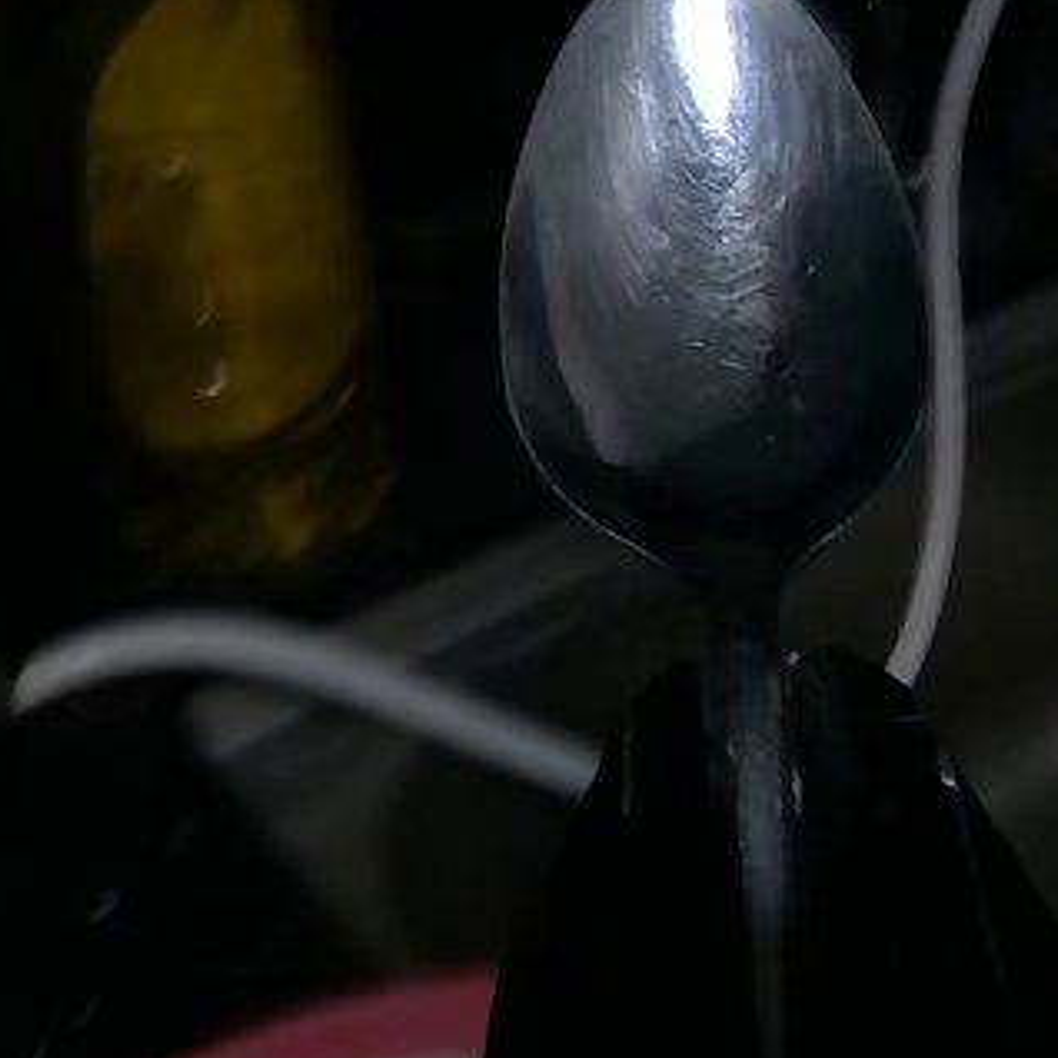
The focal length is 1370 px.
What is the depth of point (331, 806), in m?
0.348
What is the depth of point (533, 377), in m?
0.122
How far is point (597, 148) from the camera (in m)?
0.121
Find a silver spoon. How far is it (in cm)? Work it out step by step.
Position in the image: (710, 264)
Edge pixels: (531, 454), (910, 434)
Size in the image = sqrt((910 - 531)^2 + (454 - 434)^2) = 380 px
True size ≈ 3.3 cm
Depth = focal length * true size / size in the image = 1370 * 3.3 / 380 = 11.9 cm
